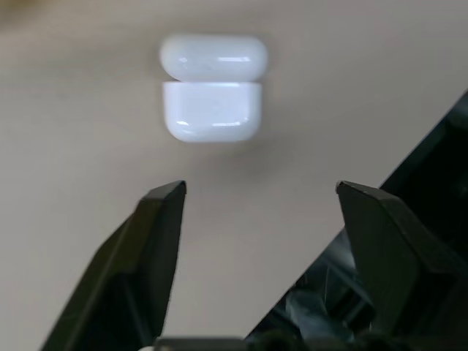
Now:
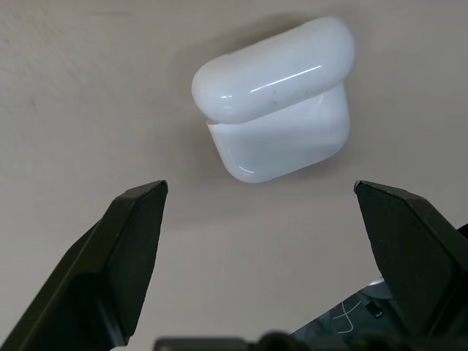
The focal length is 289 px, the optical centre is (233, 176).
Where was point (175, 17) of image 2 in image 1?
[164, 16]
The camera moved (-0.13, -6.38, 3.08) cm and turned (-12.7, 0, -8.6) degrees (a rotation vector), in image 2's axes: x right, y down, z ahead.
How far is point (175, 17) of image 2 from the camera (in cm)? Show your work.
Same point in image 1: (164, 16)
Lens distortion: small
Without the rotation = (164, 16) rotated by (12.7, 0, 8.6) degrees = (186, -92)
Shift in y = -92 - 17 = -109 px
Pixels from centre = -92 - 176 = -268 px
Depth = (focal length * move down - pixels from centre * move ahead) / shift = (289 * (-6.38) - (-268) * 3.08) / (-109) = (-1843.82 - (-825.44)) / (-109) = -1018.38 / (-109) = 9.3 cm
